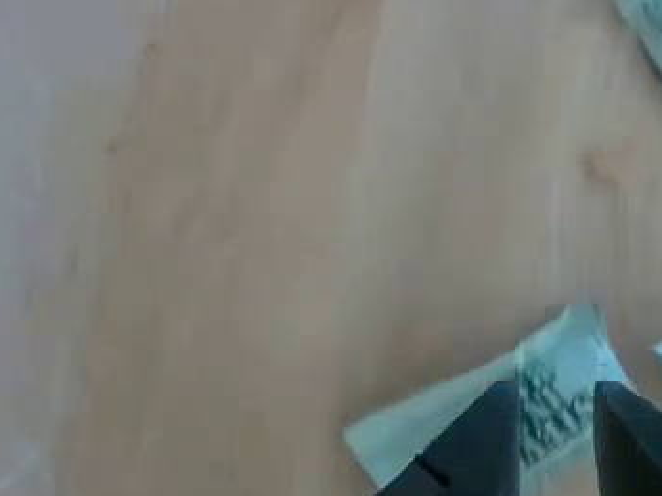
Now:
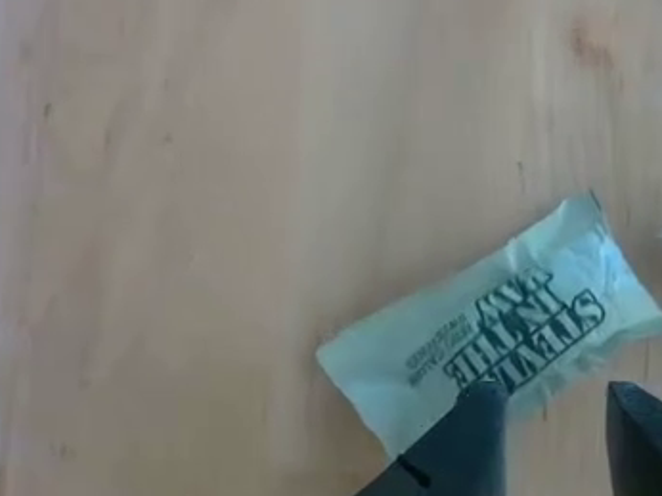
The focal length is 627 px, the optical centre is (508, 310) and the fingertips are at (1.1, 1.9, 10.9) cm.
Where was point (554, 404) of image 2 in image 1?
out of view
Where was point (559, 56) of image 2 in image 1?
[572, 179]
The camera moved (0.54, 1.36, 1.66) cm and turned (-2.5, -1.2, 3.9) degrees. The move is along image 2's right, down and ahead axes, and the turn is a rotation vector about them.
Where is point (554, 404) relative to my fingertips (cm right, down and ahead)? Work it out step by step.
Same point in image 1: out of view, so can't triangulate
Depth by eye ≈ 12.2 cm
Right of the camera = (x - centre x) * depth / focal length = (554 - 508) * 12.2 / 627 = 0.9 cm
Down from the camera = (y - centre y) * depth / focal length = (404 - 310) * 12.2 / 627 = 1.8 cm
From the fingertips = (right, down, depth) - fingertips = (0.9, 1.8, 12.2) - (1.1, 1.9, 10.9) = (-0.2, -0.1, 1.3) cm
Would closing now pinch that exact spot? maybe
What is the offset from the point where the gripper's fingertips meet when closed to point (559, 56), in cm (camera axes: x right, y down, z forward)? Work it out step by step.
Same point in image 1: (572, 179)
Lens distortion: small
With the camera's turn undone = (572, 179) rotated by (2.5, 1.2, -3.9) degrees = (576, 145)
Disparity in y = 145 - 56 = 89 px
Pixels from centre = 145 - 310 = -165 px
Depth = (focal length * move down - pixels from centre * move ahead) / disparity = (627 * 1.36 - (-165) * 1.66) / 89 = (852.72 - (-273.9)) / 89 = 1126.62 / 89 = 12.7 cm
Right of the camera = (x - centre x) * depth / focal length = (559 - 508) * 12.7 / 627 = 1.0 cm
Down from the camera = (y - centre y) * depth / focal length = (56 - 310) * 12.7 / 627 = -5.1 cm
From the fingertips = (right, down, depth) - fingertips = (1.0, -5.1, 12.7) - (1.1, 1.9, 10.9) = (-0.1, -7.0, 1.8) cm
Would closing now pinch that exact spot? no
